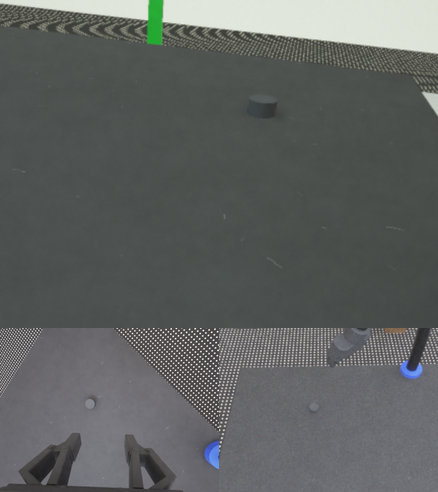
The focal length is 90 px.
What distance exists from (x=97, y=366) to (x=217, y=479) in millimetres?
562

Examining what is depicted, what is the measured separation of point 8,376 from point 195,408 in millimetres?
2212

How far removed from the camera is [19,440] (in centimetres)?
43.0

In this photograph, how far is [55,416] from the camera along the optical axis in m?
0.38

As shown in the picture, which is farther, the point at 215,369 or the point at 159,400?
the point at 215,369

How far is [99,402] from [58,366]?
216mm

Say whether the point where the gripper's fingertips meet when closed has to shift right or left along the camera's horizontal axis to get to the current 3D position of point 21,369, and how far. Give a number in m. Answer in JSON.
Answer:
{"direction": "left", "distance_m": 0.359}

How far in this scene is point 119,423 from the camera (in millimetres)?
339

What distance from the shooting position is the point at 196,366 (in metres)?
0.83

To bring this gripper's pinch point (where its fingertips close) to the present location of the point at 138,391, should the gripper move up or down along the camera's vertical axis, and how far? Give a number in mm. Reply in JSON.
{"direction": "up", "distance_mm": 103}

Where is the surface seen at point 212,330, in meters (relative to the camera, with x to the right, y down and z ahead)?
(0.877, -0.678, 0.782)

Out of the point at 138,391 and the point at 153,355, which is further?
the point at 153,355

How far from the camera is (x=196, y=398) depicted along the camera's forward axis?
2.831 feet

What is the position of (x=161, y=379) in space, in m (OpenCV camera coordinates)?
(0.169, -0.101, 0.297)

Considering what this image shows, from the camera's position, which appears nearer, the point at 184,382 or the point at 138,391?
the point at 138,391

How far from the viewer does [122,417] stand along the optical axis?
334 mm

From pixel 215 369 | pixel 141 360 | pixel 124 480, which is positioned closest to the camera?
pixel 141 360

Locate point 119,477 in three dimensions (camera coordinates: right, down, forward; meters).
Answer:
(0.040, 0.269, 0.365)

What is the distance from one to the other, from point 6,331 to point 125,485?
6.463 ft

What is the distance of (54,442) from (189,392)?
1.15 m

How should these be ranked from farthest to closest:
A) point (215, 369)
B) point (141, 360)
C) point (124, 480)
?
point (215, 369) → point (124, 480) → point (141, 360)

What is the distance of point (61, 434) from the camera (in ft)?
1.27

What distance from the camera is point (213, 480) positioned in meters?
0.31

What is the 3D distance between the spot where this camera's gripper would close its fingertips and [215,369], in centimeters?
123.9

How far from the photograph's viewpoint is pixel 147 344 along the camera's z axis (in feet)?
2.88

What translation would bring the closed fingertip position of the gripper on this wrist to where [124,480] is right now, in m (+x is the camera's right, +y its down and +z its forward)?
(0.068, 0.242, 0.243)

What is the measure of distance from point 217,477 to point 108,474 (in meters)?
0.37
